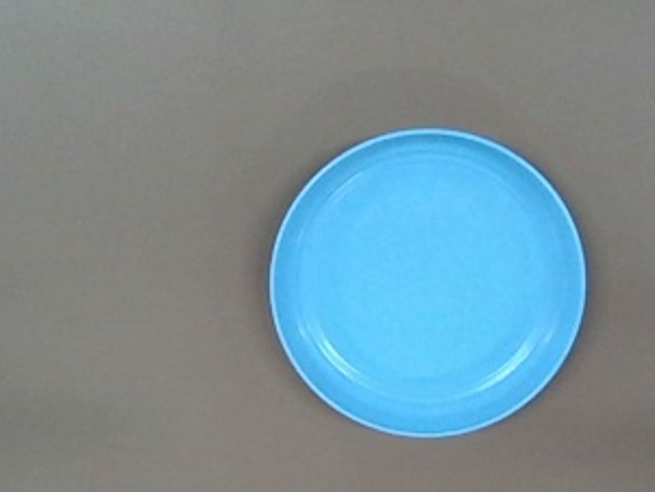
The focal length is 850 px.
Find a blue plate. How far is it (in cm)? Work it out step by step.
Location: (427, 268)
Opposite edges: (270, 283), (584, 283)
Apparent span = 584 - 270 = 314 px
Actual span ≈ 19.9 cm
Depth = focal length · actual span / apparent span = 850 · 19.9 / 314 = 53.9 cm
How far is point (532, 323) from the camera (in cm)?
55.3
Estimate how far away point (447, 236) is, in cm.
53.7
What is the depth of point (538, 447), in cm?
59.2
